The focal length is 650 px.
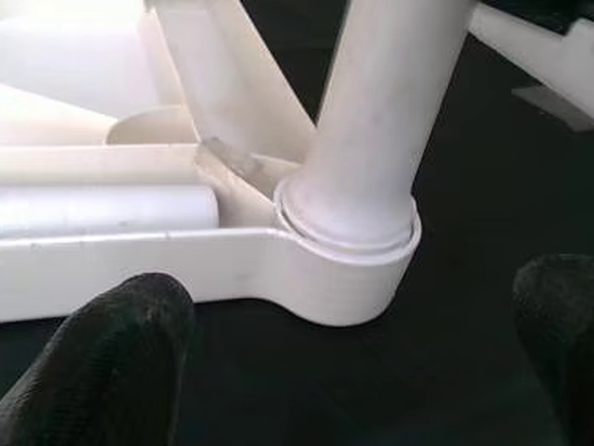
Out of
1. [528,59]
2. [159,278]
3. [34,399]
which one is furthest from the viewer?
[528,59]

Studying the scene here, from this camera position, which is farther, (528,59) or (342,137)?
(528,59)

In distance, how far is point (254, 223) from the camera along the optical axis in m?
0.266

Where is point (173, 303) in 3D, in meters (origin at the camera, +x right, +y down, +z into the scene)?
(-0.018, 0.012, 0.093)

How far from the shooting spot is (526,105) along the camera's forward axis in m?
0.484

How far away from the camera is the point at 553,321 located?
0.290ft

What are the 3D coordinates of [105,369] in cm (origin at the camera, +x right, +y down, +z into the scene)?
(-2.1, 1.6, 7.0)

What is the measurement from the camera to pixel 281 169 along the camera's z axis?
272mm

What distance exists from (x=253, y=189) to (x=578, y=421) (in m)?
0.192

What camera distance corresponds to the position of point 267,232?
26.0cm

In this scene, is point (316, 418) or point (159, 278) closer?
point (159, 278)

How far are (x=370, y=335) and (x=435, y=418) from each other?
0.044 m

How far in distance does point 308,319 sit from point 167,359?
195 mm

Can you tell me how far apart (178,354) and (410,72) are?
0.160 metres

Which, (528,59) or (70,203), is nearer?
(70,203)

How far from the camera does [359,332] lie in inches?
10.97

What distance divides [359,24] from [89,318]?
0.554ft

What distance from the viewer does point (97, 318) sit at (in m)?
0.079

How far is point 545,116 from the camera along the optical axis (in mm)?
475

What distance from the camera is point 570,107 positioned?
494mm

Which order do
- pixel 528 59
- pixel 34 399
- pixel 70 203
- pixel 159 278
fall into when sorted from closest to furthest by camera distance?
pixel 34 399 < pixel 159 278 < pixel 70 203 < pixel 528 59

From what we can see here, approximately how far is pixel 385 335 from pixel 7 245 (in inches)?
6.08

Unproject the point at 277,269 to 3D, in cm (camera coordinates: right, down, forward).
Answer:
(-0.8, 1.9, 27.0)
